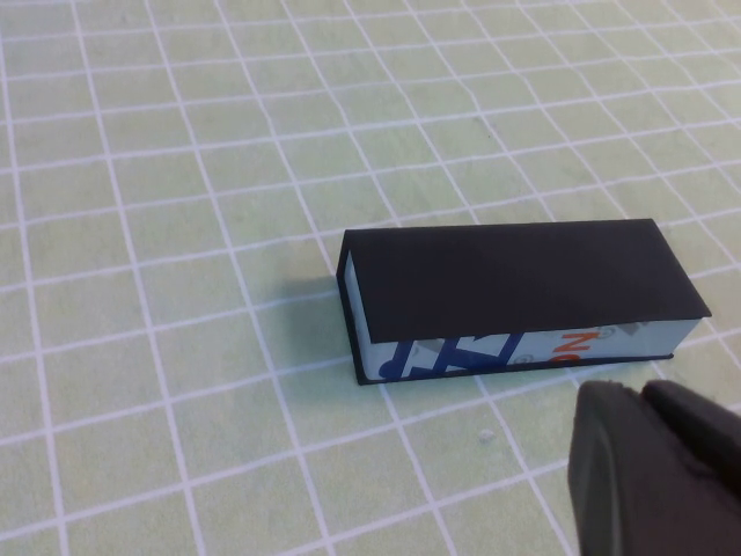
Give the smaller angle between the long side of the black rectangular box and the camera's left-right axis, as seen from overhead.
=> 10 deg
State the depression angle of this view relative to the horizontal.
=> 50 deg
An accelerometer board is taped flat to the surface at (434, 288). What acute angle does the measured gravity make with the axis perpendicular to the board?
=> 2 deg
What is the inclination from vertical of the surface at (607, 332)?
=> 3 deg
